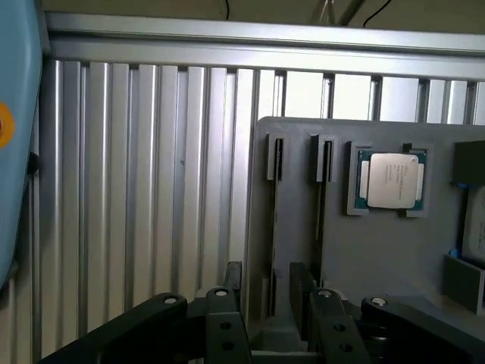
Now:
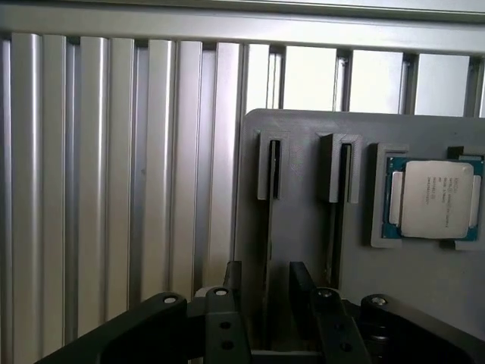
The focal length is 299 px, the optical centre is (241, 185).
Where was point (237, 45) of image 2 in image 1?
[252, 71]
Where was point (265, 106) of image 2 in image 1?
[272, 114]
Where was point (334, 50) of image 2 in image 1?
[321, 74]
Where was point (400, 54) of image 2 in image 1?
[369, 77]
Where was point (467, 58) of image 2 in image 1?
[416, 79]
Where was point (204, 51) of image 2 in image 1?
[227, 74]
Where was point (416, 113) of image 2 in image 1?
[380, 119]
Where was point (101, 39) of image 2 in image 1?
[154, 66]
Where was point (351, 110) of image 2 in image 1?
[333, 117]
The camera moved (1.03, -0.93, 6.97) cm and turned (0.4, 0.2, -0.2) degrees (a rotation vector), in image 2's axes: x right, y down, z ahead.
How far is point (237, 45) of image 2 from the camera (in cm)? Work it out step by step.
Match in image 1: (252, 71)
Lens distortion: small
Without the rotation = (252, 71) rotated by (-0.4, -0.2, 0.2) degrees = (251, 73)
Shift in y = 73 − 45 = 28 px
Pixels from centre = 73 − 185 = -112 px
Depth = (focal length × move down − pixels from centre × move ahead) ÷ shift = (299 × (-0.93) − (-112) × 6.97) ÷ 28 = (-278.07 − (-780.64)) ÷ 28 = 502.57 ÷ 28 = 17.9 cm
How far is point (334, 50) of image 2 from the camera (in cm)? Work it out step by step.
Match in image 1: (321, 74)
Lens distortion: small
Without the rotation = (321, 74) rotated by (-0.4, -0.2, 0.2) degrees = (320, 77)
Shift in y = 77 − 50 = 27 px
Pixels from centre = 77 − 185 = -108 px
Depth = (focal length × move down − pixels from centre × move ahead) ÷ shift = (299 × (-0.93) − (-108) × 6.97) ÷ 27 = (-278.07 − (-752.76)) ÷ 27 = 474.69 ÷ 27 = 17.6 cm
